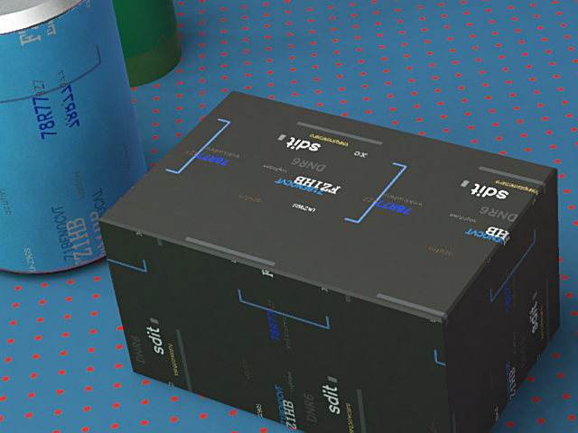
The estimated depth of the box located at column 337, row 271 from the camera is 19.1 in.
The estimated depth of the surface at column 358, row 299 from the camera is 18.7 in.
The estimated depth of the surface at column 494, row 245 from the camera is 19.1 in.
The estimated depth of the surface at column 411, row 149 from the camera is 20.8 in.
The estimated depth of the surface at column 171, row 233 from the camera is 20.0 in.
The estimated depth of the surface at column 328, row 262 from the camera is 19.2 in.
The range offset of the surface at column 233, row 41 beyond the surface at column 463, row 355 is 9.6 in.
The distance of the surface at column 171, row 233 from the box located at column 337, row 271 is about 2.3 in.
